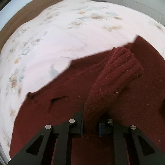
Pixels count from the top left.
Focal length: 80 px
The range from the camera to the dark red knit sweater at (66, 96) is 6.0 inches.
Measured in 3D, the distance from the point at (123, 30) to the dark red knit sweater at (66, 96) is 9.9 inches.
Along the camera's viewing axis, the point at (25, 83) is 8.5 inches out.
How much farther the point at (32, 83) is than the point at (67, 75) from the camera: 1.2 inches.
